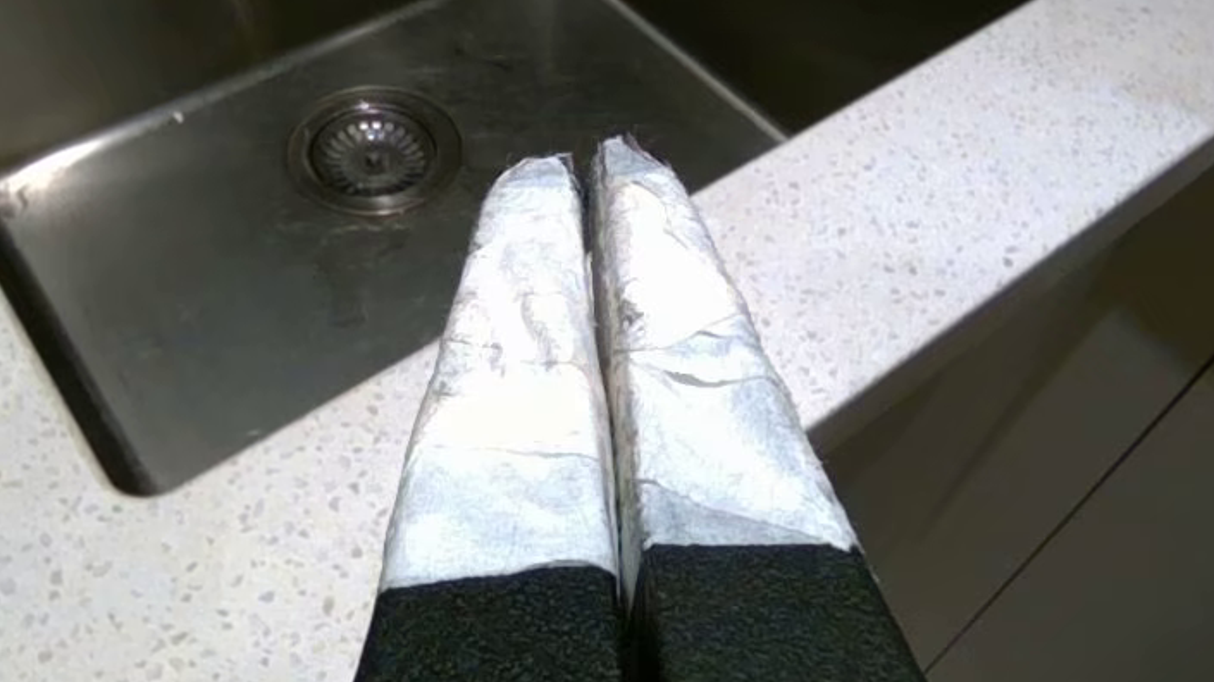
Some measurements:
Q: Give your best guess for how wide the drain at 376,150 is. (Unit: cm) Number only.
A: 11.3
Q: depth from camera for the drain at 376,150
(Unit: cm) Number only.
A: 74.7
